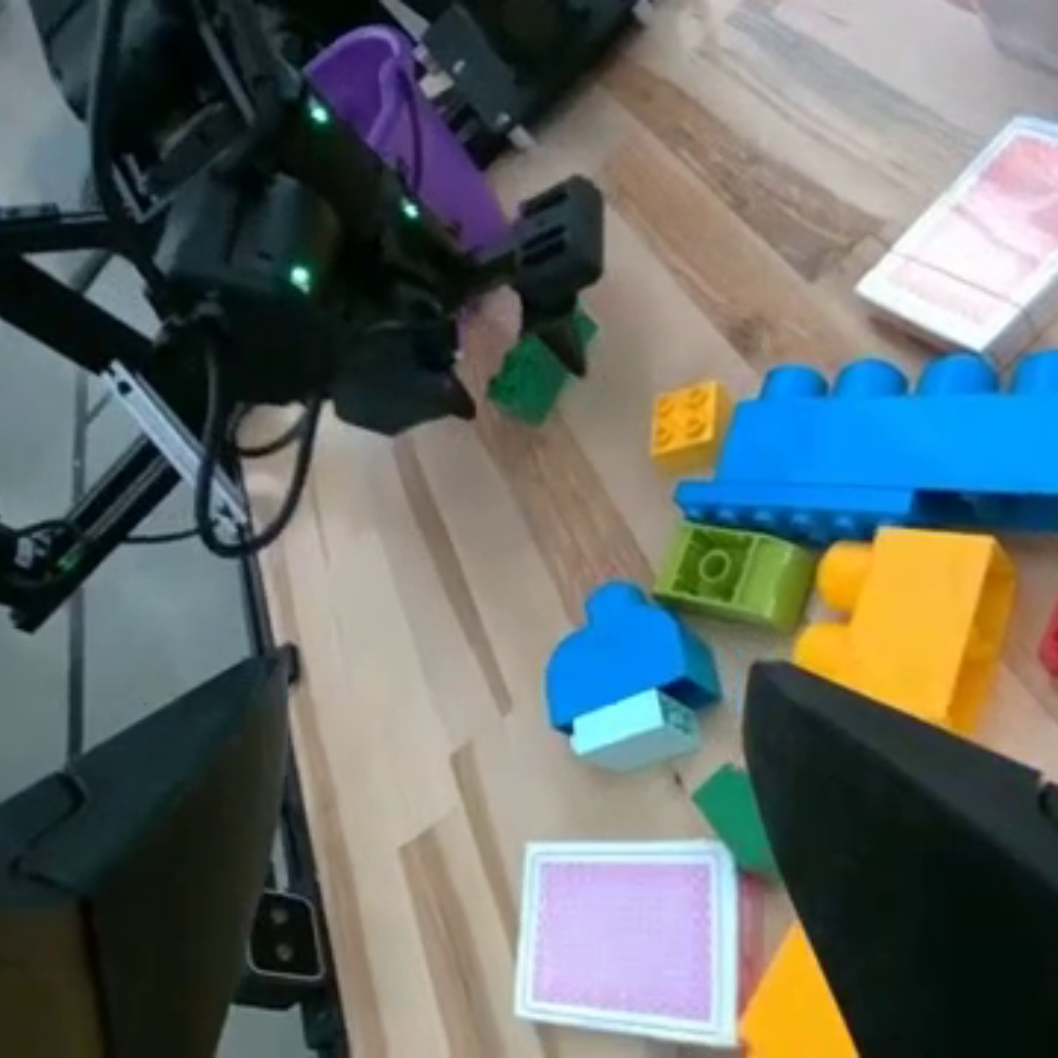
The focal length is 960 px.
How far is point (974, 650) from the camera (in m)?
0.30
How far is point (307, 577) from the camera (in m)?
0.61
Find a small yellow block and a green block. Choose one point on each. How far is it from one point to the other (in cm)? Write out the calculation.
Small yellow block: pixel (695, 409), depth ≈ 42.7 cm
Green block: pixel (739, 574), depth ≈ 38.0 cm
Offset across the image ≈ 7.2 cm
Depth offset = 42.7 - 38.0 = 4.7 cm
Straight-line distance = sqrt(offset across the image^2 + depth offset^2) = sqrt(7.2^2 + 4.7^2) = 8.6 cm
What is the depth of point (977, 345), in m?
0.35
